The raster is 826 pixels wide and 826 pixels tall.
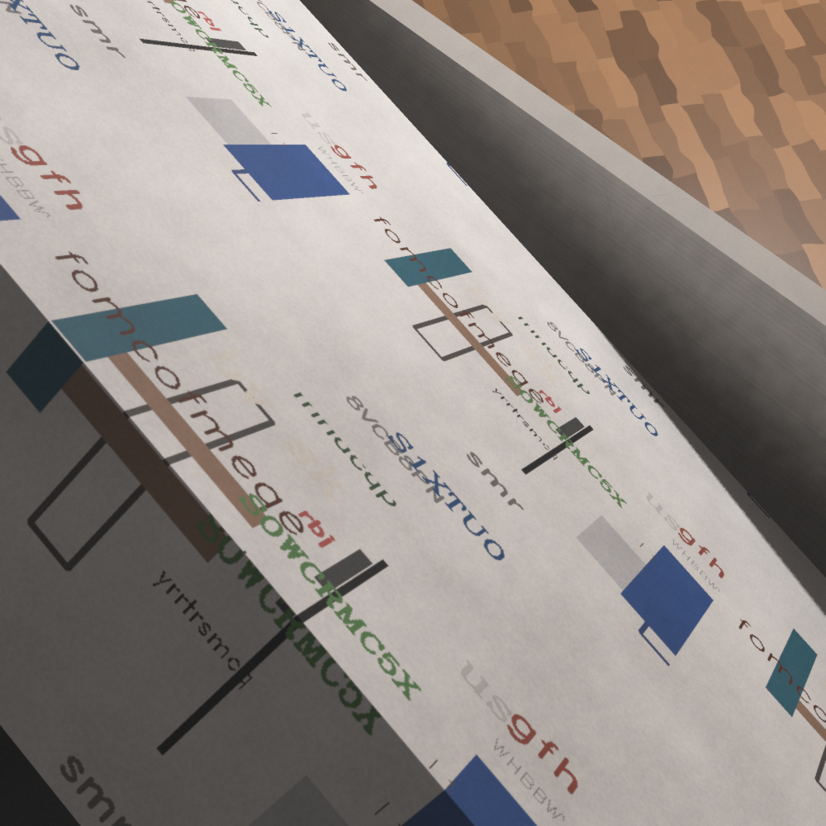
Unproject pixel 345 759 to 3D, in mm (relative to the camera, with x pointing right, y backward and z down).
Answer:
(-9, -201, 47)

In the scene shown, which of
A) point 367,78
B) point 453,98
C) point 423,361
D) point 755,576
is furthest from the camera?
point 453,98

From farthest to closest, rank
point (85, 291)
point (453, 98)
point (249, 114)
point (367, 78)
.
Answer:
point (453, 98)
point (367, 78)
point (249, 114)
point (85, 291)

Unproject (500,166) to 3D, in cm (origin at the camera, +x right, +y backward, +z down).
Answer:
(2.6, -43.1, -7.2)

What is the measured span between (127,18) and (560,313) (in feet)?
0.434

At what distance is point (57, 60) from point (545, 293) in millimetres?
153

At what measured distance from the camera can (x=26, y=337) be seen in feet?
0.686

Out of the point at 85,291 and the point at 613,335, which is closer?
the point at 85,291

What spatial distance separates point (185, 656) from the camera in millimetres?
208

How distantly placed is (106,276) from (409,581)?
0.066 metres

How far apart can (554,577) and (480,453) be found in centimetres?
3.0

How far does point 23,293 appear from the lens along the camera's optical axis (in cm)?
20.8

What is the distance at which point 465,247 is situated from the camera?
36.1 cm

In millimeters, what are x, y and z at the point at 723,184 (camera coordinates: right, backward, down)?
(117, -557, -86)

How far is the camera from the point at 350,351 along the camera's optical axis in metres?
0.271

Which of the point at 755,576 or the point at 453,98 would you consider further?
the point at 453,98

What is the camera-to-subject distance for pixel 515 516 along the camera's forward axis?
272mm

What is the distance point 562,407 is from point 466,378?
1.43 inches

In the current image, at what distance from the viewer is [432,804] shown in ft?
0.646

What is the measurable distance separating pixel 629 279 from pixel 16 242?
23.3 cm

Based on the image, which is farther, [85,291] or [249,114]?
[249,114]

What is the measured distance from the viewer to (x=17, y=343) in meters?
0.210

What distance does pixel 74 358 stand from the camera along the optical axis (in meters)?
0.207
